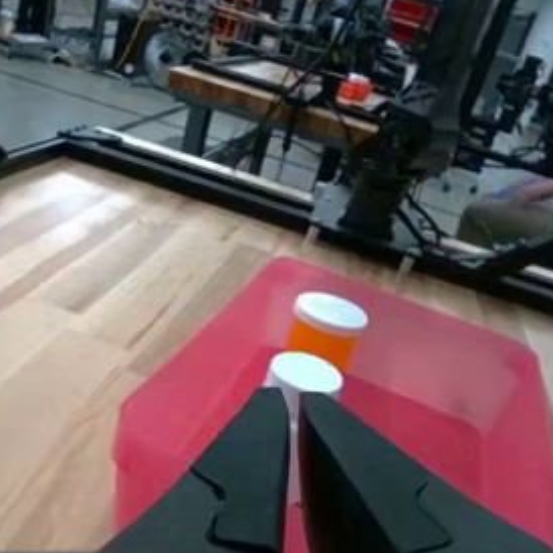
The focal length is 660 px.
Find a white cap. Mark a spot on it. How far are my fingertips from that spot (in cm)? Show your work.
Where the fingertips would meet: at (299, 427), depth ~ 11.0 cm
White cap: at (336, 315), depth ~ 39.1 cm
Ahead = object depth - fingertip depth = 39.1 - 11.0 = 28.1 cm
Right of the fingertips ~ 4.8 cm
Down from the fingertips ~ -1.8 cm
Distance = sqrt(ahead**2 + right**2 + down**2) = sqrt(28.1**2 + 4.8**2 + (-1.8)**2) = 28.6 cm
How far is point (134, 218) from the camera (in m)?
0.65
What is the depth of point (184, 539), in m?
0.06
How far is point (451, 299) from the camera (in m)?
0.67
